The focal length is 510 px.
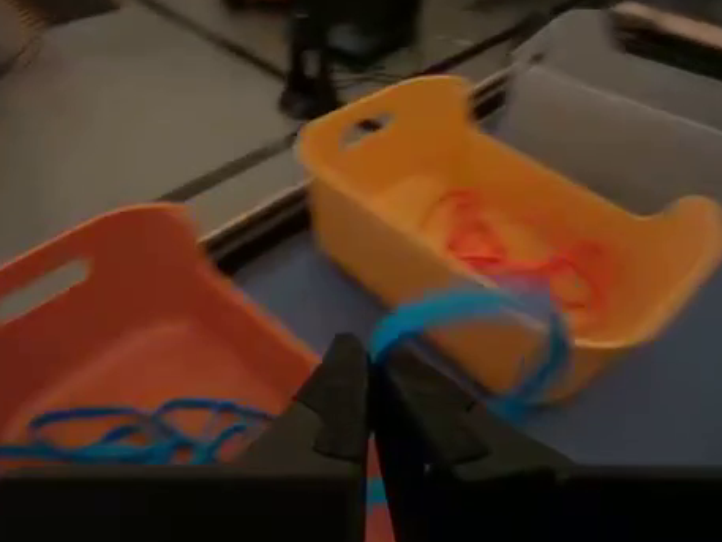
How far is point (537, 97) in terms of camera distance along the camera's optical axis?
379 mm

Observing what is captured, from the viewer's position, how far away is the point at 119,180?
5.557 ft

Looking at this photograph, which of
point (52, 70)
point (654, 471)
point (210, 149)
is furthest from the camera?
point (52, 70)

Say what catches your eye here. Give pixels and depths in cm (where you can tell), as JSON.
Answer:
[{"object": "orange basket", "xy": [54, 348], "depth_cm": 24.5}, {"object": "blue rubber band", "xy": [488, 313]}]

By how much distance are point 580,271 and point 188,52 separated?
245.7cm

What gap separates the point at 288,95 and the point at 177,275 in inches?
76.75

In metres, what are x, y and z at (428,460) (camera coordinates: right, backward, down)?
(0.009, -0.066, 0.024)

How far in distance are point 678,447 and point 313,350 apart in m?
0.194

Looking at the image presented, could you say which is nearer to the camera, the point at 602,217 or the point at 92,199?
the point at 602,217

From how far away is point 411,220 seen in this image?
1.192ft

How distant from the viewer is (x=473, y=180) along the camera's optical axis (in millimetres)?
375

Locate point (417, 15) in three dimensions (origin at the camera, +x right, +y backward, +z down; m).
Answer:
(0.263, -2.424, -1.203)

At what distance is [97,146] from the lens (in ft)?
5.972

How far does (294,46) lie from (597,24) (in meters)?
1.798

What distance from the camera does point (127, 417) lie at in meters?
0.247

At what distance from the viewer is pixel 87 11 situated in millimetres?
2587

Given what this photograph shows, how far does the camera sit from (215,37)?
8.158ft

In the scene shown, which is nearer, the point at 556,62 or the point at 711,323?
the point at 711,323
